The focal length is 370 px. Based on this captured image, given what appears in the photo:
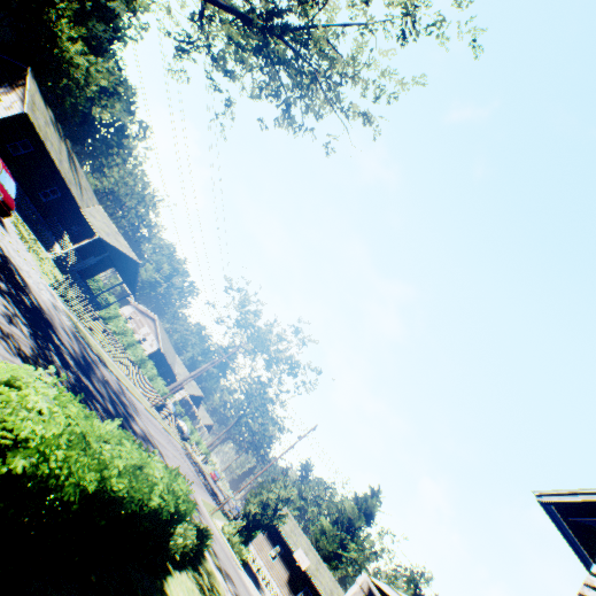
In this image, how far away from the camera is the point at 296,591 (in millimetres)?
40832

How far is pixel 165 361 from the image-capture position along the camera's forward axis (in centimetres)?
6369

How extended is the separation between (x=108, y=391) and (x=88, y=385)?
4.27 meters

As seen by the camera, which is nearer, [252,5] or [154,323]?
[252,5]

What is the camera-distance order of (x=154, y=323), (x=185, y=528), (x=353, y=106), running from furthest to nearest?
1. (x=154, y=323)
2. (x=353, y=106)
3. (x=185, y=528)

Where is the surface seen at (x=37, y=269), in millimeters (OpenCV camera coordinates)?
(-15551, -1752, 22091)

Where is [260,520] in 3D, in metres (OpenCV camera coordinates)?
(-3.34, 20.00, 33.83)

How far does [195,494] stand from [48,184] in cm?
3028

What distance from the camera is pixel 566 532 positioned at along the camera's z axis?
26.3ft

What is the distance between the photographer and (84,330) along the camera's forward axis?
82.2 feet

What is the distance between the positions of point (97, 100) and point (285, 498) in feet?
205

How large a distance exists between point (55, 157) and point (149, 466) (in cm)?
3420

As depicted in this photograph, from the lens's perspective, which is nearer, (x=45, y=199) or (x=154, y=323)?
(x=45, y=199)

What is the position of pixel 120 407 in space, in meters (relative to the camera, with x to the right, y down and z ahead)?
(-9.92, 6.07, 20.88)

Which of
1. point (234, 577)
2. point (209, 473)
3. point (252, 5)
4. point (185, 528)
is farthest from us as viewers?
point (209, 473)

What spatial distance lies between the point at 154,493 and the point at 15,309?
31.7 feet

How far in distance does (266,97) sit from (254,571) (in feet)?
150

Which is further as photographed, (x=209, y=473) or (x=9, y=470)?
(x=209, y=473)

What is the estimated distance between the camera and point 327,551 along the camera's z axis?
52.6 metres

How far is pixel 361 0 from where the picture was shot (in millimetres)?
14157

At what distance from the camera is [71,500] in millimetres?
3940

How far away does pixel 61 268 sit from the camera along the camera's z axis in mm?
37402

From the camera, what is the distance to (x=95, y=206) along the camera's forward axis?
42.0 meters
